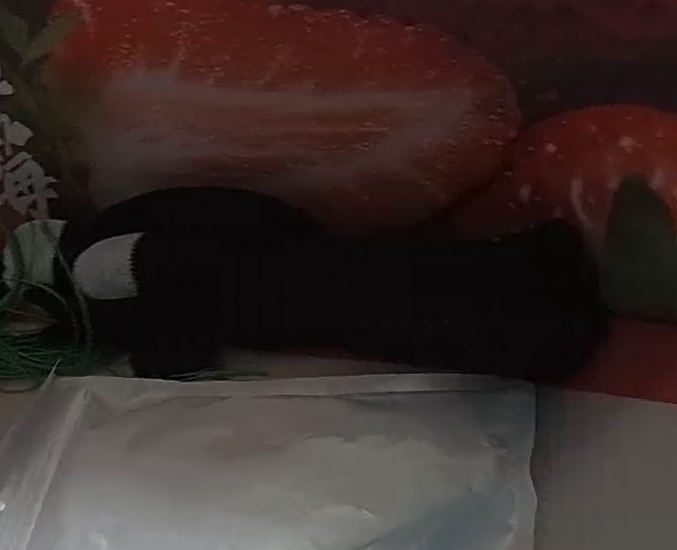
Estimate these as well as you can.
Looking at the surface at (117, 388) and the surface at (617, 546), what sits nearer the lens is the surface at (617, 546).
Looking at the surface at (606, 232) and the surface at (491, 541), what sits nearer the lens is the surface at (491, 541).
Looking at the surface at (638, 128) and the surface at (37, 70), what sits nearer the lens is the surface at (638, 128).
Relative to the camera, the surface at (481, 188) sits at a depth of 8.2 in.
